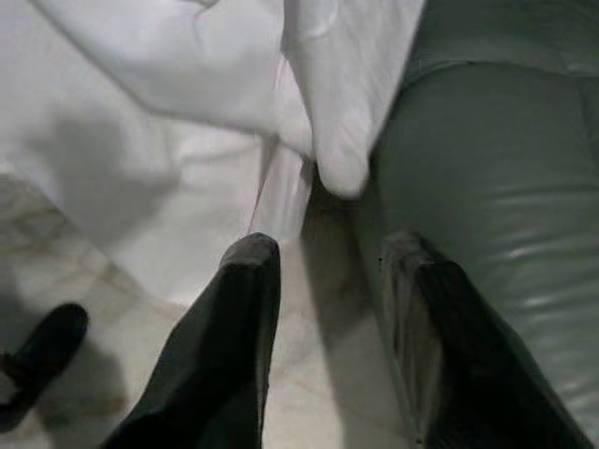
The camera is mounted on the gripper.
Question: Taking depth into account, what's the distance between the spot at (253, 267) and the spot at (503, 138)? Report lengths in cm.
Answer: 38.7 centimetres

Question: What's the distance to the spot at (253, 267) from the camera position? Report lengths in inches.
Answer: 2.9 inches

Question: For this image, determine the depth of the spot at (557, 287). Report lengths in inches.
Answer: 13.4 inches

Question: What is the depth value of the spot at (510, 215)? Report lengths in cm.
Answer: 36.0 centimetres

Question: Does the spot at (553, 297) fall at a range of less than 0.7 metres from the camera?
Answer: yes

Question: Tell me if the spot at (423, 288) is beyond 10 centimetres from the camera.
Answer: no

